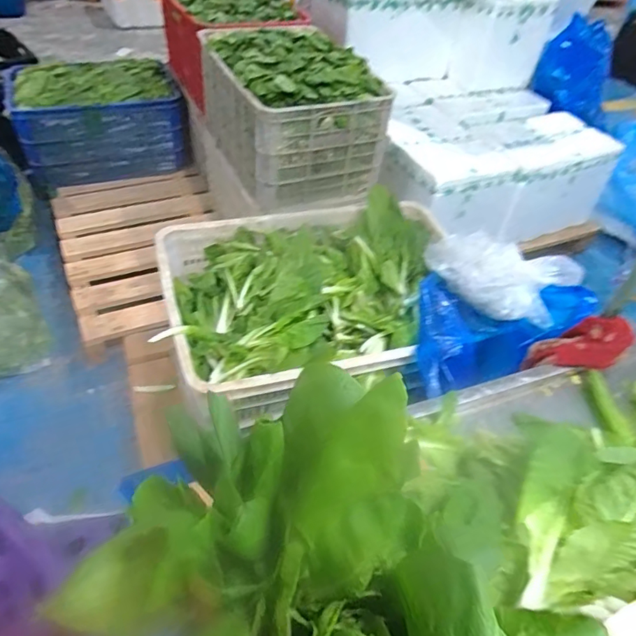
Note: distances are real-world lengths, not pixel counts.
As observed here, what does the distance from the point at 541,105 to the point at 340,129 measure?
1123mm

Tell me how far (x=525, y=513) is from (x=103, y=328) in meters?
1.340

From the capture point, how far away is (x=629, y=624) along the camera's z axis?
31.3 cm

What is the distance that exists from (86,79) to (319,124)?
1046mm

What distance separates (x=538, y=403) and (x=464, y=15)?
1767mm

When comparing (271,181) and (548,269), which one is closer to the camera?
(548,269)

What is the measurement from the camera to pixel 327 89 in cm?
131.4

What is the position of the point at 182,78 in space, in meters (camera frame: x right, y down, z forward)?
(-0.546, -0.966, 2.014)

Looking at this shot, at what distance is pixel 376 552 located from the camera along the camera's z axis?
0.710 ft

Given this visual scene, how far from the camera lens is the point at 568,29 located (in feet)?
6.682

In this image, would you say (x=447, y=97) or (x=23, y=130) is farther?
(x=447, y=97)

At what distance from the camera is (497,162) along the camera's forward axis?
5.486ft

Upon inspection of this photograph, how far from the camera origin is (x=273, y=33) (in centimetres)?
153.2

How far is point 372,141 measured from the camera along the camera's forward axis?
1.436m

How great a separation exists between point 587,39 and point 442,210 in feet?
3.705

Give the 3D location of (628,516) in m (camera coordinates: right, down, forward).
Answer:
(0.285, 0.182, 0.458)

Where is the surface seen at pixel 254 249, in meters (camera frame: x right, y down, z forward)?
(-0.127, -0.137, 0.993)

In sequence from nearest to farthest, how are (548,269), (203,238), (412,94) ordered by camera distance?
(548,269) < (203,238) < (412,94)

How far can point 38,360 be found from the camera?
1471 millimetres

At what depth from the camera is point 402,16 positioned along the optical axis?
1.864 m

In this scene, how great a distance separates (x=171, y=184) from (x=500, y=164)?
4.137 ft

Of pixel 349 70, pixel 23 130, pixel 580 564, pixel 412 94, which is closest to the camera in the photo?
pixel 580 564
